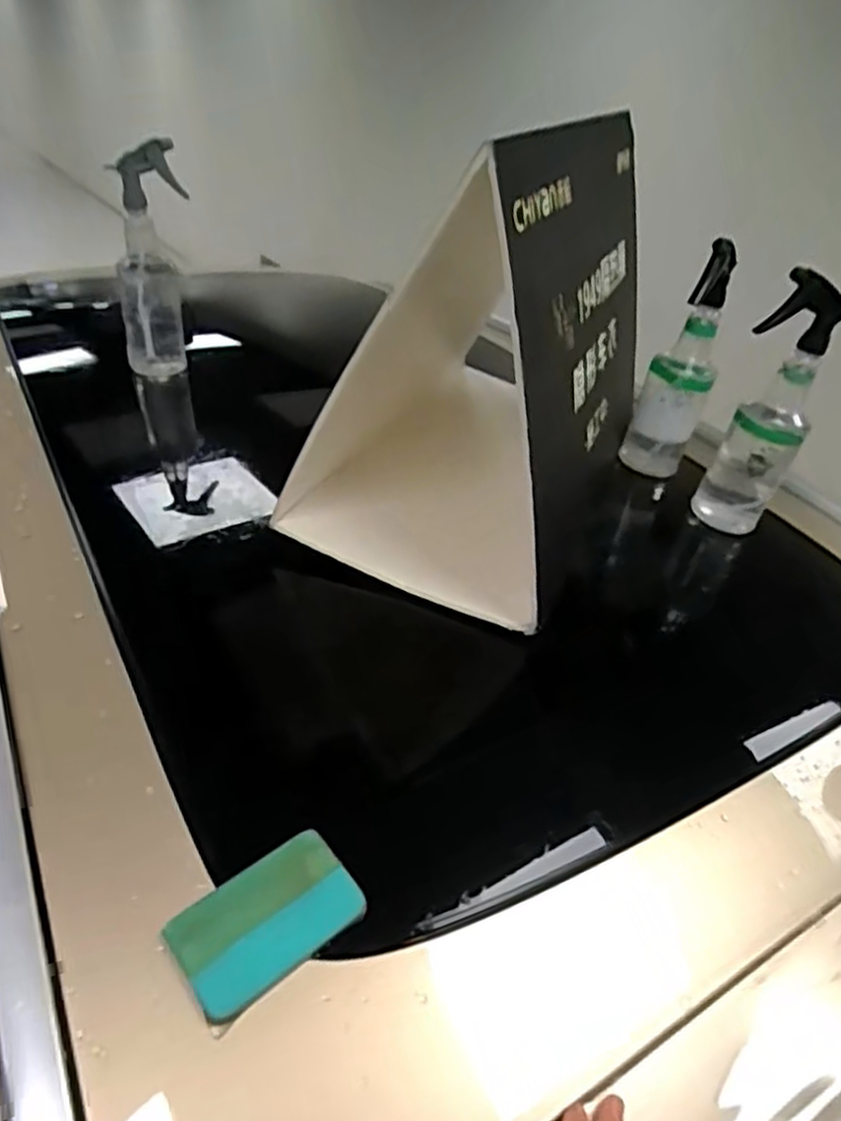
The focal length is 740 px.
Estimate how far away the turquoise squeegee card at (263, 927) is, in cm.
51.3
